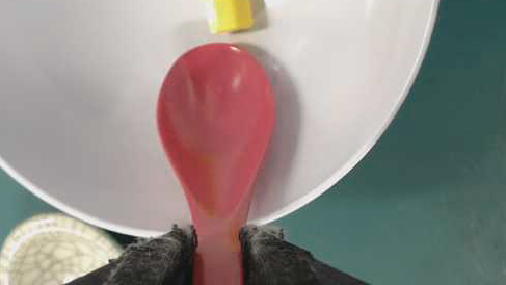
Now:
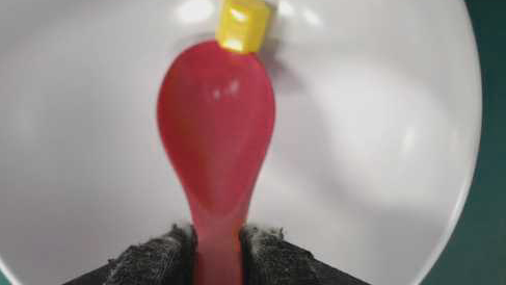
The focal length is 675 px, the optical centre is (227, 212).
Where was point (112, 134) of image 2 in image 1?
[84, 14]
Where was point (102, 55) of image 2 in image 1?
out of view
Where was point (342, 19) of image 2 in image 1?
out of view
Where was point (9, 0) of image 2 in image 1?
out of view
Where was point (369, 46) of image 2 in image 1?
out of view
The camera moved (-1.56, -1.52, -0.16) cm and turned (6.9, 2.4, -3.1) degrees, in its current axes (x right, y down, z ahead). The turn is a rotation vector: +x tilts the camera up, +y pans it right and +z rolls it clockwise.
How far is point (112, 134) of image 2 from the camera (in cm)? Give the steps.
In image 1: (84, 14)
Lens distortion: small
Without the rotation = (84, 14) rotated by (-6.9, -2.4, 3.1) degrees = (67, 90)
Disparity in x = 67 - 112 = -45 px
Pixels from centre = 67 - 227 = -160 px
Depth = (focal length * move right - pixels from centre * move ahead) / disparity = (675 * (-1.56) - (-160) * (-0.16)) / (-45) = (-1053 - 25.6) / (-45) = -1078.6 / (-45) = 24.0 cm
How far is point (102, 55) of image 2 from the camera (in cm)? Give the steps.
In image 1: out of view, so can't triangulate
Depth by eye ~ 23.0 cm
